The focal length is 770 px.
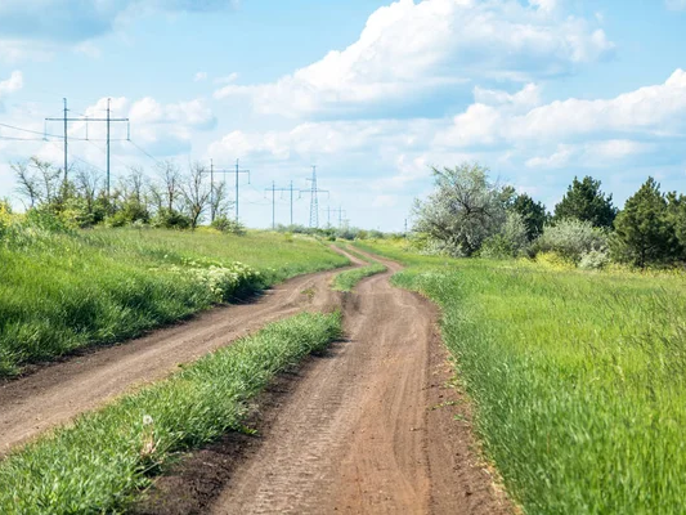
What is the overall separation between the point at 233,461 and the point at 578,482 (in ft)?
12.2

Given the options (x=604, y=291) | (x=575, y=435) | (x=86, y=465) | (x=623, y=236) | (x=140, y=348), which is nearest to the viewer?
(x=575, y=435)

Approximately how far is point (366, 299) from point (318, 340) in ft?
35.8

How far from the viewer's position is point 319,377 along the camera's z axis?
11931mm

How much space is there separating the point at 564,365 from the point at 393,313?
1347 centimetres

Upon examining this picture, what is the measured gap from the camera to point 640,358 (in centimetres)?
796

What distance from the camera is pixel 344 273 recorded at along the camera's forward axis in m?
39.2

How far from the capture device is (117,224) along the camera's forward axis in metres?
77.2

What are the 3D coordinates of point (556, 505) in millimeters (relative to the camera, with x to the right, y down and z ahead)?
(1316, 1526, 4717)

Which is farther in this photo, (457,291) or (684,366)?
(457,291)

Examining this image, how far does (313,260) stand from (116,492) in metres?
47.1

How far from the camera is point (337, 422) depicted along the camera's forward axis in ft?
30.0

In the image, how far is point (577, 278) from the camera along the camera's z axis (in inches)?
1024

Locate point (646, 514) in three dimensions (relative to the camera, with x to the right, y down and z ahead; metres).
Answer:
(1.67, 1.42, 4.22)

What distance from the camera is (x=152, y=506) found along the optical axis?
593 cm

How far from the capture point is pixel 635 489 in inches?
174

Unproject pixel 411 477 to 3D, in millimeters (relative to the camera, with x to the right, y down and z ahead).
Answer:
(643, 2068, 7224)

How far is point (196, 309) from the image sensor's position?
68.1ft

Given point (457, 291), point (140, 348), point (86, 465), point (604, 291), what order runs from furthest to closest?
1. point (457, 291)
2. point (604, 291)
3. point (140, 348)
4. point (86, 465)

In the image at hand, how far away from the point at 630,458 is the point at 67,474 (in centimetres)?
413

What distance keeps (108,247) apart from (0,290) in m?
11.4

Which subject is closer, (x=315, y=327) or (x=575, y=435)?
(x=575, y=435)

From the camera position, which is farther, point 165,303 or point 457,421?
point 165,303
